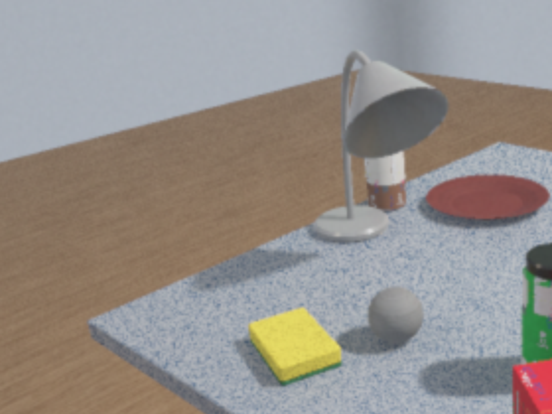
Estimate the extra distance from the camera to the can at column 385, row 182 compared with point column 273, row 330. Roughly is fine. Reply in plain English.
Roughly 34 cm.
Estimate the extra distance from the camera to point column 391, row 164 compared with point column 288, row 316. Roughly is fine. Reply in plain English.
Roughly 31 cm.
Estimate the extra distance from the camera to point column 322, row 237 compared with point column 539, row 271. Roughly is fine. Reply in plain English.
Roughly 47 cm.
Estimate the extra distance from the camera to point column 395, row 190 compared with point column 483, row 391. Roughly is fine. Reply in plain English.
Roughly 48 cm.
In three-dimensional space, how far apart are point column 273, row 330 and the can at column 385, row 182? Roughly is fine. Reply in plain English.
Best guess: 43 cm.
